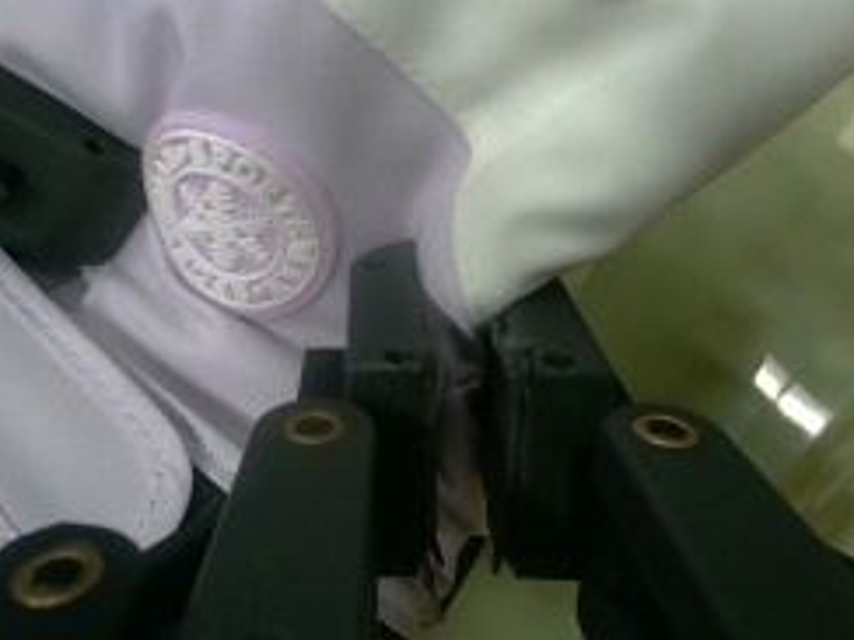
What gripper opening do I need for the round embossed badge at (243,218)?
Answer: 22 millimeters.
